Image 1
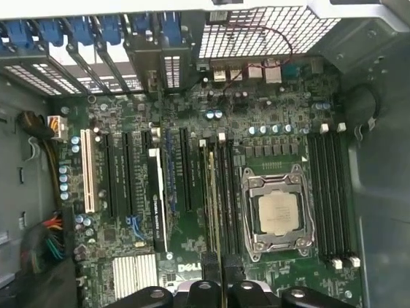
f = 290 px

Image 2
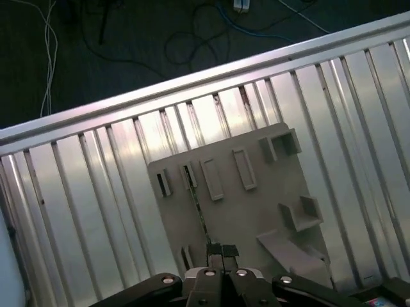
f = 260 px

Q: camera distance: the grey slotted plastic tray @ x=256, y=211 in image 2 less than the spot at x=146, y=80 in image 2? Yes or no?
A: yes
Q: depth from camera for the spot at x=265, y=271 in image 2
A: around 35.3 centimetres
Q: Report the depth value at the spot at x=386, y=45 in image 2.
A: around 37.7 centimetres
